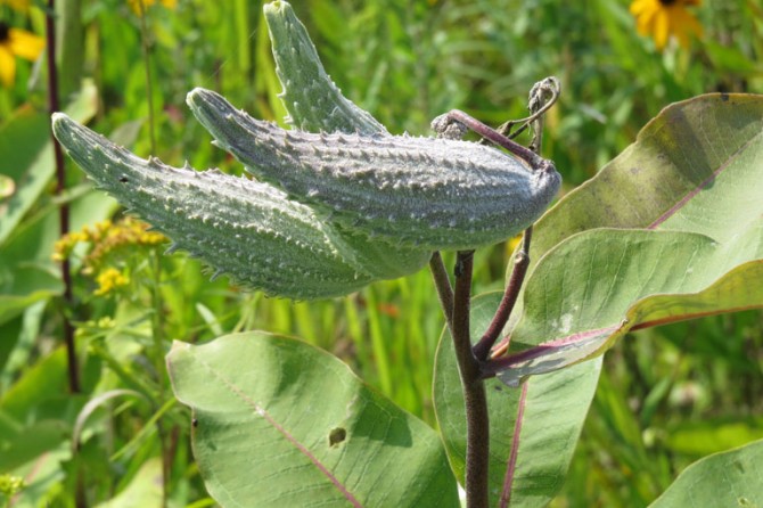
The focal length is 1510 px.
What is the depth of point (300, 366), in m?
0.50
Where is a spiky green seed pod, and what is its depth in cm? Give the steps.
Location: (388, 180)
Edge pixels: (187, 101), (539, 214)
Size in pixels = √((539 − 187)² + (214 − 101)²) = 370 px
Physical size ≈ 9.3 cm
Distance = focal length × physical size ÷ size in pixels = 1510 × 9.3 ÷ 370 = 38.0 cm
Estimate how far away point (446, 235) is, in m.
0.38
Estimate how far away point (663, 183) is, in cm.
48.1
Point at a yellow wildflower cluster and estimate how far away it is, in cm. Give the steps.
Location: (107, 250)
Edge pixels: (54, 259), (163, 235)
Size in pixels = √((163 − 54)² + (259 − 235)²) = 112 px
Physical size ≈ 4.7 cm
Distance = focal length × physical size ÷ size in pixels = 1510 × 4.7 ÷ 112 = 63.4 cm
